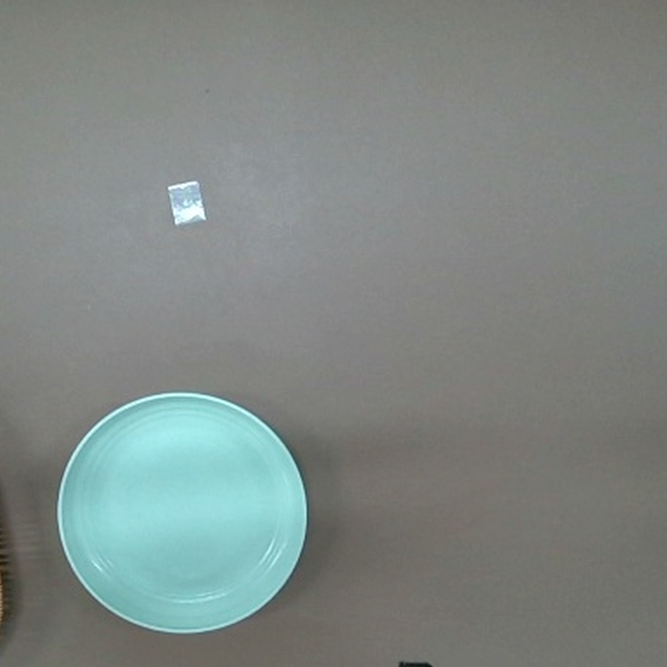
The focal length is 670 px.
In a horizontally flipped print of this photo, which half, right or left, should you tell a friend to check for the small pale tag at (186, 200)? Answer: right
When the pale mint plate at (182, 511) is dragged toward the photo's centre, which side of it leads, right or left? Answer: right
If the pale mint plate at (182, 511) is the target, which direction of camera turn would worsen the aim, right or left? Answer: right
Would turning the camera left reduce the error in centring the small pale tag at (186, 200)? Answer: yes
